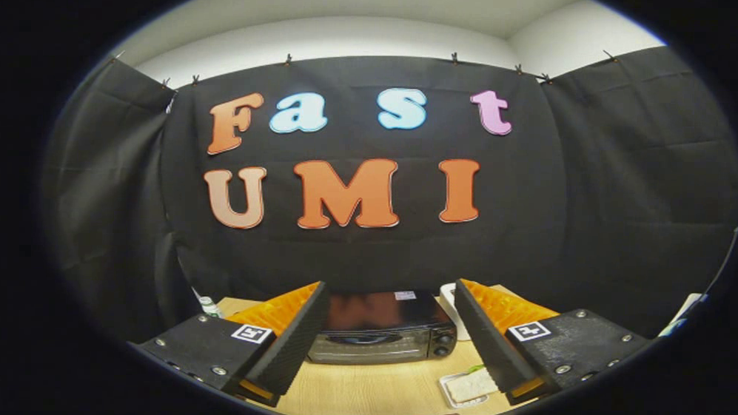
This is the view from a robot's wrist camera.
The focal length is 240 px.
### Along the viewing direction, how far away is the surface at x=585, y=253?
It's roughly 77.3 cm from the lens.

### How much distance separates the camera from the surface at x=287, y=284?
Roughly 87.6 cm.

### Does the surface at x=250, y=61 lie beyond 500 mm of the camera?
yes

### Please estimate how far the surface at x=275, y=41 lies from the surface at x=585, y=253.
Estimated: 225.2 cm.

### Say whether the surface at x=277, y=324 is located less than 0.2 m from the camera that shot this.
yes

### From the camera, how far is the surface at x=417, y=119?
About 85.1 cm from the camera.

